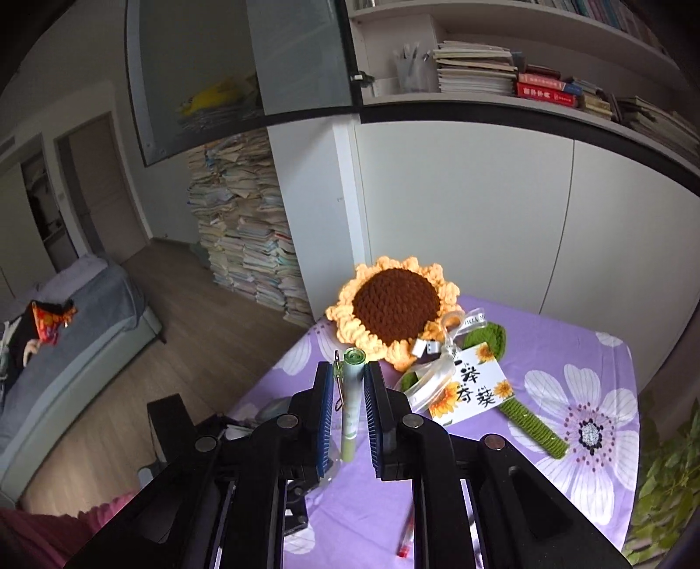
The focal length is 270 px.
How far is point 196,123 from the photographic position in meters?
0.298

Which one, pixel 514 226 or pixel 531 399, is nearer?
pixel 531 399

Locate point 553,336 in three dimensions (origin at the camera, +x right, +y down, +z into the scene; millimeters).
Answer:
(349, 63, 358)

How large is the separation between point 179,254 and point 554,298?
9.315ft

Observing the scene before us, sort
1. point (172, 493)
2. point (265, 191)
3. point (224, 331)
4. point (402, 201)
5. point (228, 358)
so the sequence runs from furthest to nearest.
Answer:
point (224, 331)
point (228, 358)
point (265, 191)
point (402, 201)
point (172, 493)

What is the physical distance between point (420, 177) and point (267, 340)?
96.0 cm

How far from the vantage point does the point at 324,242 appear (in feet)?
2.611

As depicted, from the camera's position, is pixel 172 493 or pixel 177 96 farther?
pixel 177 96

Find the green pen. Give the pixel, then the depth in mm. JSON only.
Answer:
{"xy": [352, 394], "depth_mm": 127}

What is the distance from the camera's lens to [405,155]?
568mm

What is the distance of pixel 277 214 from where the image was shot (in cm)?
95.5

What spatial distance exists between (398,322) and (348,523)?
0.871ft

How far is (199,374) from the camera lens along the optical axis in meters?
1.076

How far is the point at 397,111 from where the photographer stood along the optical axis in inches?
20.48

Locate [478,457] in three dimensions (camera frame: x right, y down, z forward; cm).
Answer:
(3.8, 4.6, 6.2)

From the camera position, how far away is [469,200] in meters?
0.551

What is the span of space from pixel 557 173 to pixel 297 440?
0.633 m

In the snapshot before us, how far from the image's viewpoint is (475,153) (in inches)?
18.70
